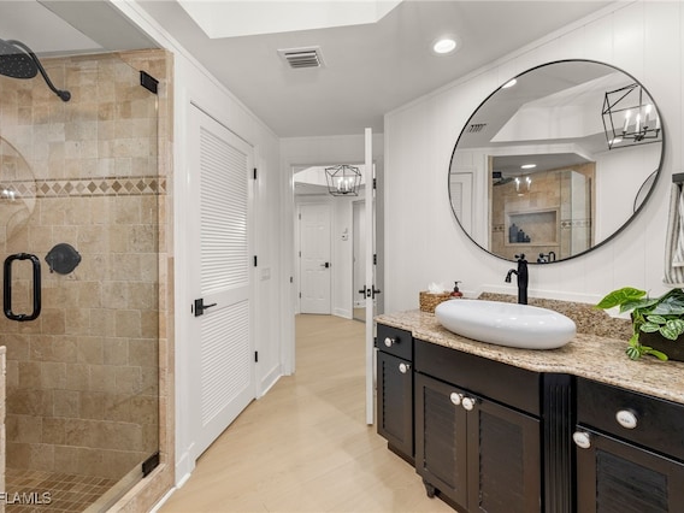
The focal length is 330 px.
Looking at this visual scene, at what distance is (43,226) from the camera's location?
1880 mm

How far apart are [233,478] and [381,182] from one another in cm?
281

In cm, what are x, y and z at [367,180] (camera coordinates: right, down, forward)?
(19, -54, 234)

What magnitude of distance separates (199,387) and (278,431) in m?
0.69

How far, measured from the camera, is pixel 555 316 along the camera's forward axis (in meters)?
1.33

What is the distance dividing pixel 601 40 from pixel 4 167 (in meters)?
3.03

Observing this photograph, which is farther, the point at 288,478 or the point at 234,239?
the point at 234,239

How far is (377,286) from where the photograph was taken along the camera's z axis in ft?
11.7

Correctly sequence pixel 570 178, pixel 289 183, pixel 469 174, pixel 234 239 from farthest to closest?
pixel 289 183 → pixel 234 239 → pixel 469 174 → pixel 570 178

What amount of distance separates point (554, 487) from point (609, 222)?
114 cm

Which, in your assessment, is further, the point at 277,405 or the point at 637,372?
the point at 277,405

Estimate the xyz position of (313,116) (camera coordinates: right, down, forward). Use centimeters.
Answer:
(-24, -119, 286)

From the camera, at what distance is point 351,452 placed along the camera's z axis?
6.97 ft

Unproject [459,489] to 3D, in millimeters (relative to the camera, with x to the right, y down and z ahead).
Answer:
(535, 1057, 1500)

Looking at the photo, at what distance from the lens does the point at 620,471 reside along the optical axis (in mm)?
1027

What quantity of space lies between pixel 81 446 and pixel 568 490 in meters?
2.40

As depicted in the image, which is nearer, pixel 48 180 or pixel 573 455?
pixel 573 455

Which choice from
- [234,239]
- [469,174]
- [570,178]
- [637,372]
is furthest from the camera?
[234,239]

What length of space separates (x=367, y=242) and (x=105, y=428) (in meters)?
1.86

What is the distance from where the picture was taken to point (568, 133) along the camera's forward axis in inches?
64.8

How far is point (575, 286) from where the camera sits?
1.64m

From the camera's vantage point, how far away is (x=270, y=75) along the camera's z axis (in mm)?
2173

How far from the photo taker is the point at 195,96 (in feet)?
6.64
